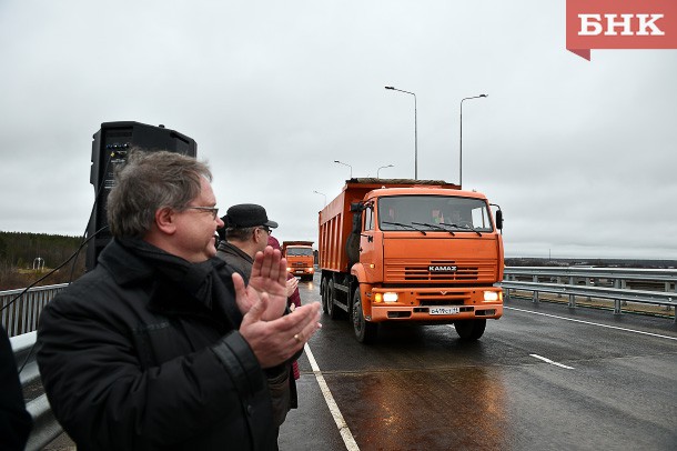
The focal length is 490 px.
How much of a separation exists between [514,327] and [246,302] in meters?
10.2

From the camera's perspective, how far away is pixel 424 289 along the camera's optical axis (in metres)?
7.94

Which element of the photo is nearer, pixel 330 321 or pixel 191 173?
pixel 191 173

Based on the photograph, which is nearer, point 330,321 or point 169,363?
point 169,363

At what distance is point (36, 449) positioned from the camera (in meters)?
2.26

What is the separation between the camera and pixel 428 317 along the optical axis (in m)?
7.89

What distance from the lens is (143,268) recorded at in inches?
64.4

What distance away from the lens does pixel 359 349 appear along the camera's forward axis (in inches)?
333

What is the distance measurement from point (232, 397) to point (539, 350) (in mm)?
7707

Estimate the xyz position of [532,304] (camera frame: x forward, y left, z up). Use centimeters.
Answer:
(1684, -672, -275)

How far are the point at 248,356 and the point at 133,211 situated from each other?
0.70 metres

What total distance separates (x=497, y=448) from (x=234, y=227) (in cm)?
278

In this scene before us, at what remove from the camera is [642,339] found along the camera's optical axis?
9062 mm

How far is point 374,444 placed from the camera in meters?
4.04

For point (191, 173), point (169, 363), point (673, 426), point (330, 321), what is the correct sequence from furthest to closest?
point (330, 321)
point (673, 426)
point (191, 173)
point (169, 363)

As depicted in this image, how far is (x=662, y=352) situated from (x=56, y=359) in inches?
347

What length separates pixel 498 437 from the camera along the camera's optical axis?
13.7 ft

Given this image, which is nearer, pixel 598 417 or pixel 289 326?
pixel 289 326

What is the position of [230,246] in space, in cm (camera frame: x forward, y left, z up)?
(373, 83, -16)

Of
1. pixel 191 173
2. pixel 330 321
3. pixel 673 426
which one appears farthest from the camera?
pixel 330 321

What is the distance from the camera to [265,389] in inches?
71.5

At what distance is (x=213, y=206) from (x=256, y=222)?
2064 mm

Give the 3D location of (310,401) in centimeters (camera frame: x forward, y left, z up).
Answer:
(536, 31, -194)
